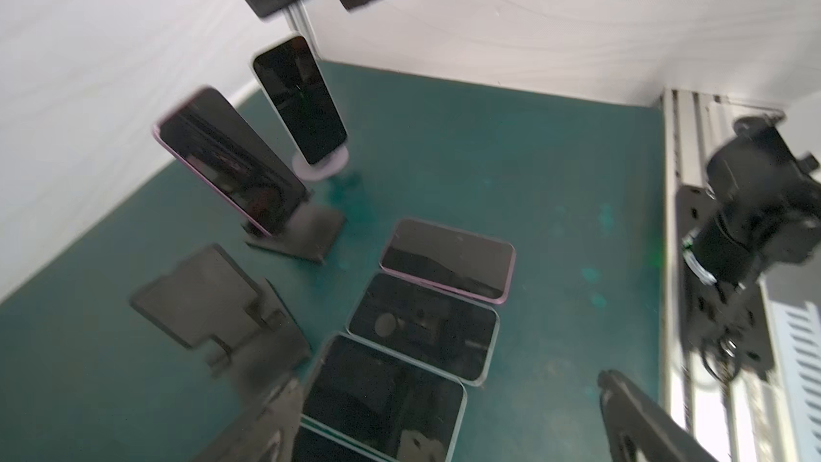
distance left right from fingers to the black stand at <307, 235> in cm?

left by 17.3

Quick one: depth of the black stand at <307, 235> in cm? Leave out the unit.

41.0

What is the remaining forward travel for the fingers to reach the purple-edged phone at <208, 136> in cm? Leave out the unit.

24.5

